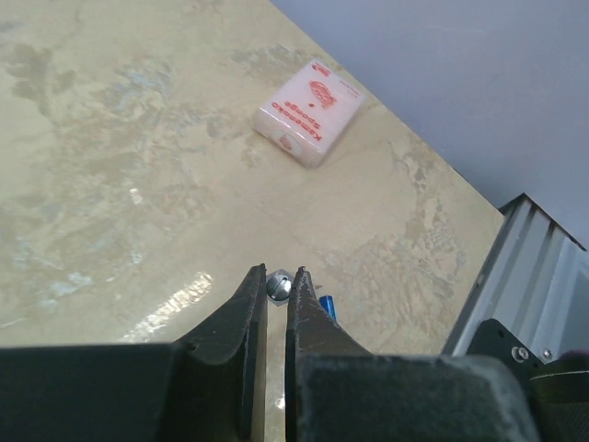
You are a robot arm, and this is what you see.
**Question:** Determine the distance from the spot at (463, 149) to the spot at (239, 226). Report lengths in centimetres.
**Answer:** They're about 30.8 centimeters apart.

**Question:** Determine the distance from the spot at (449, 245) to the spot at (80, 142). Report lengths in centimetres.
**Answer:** They're about 33.6 centimeters apart.

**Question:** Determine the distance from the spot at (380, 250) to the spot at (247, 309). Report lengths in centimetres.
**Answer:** They're about 23.5 centimeters apart.

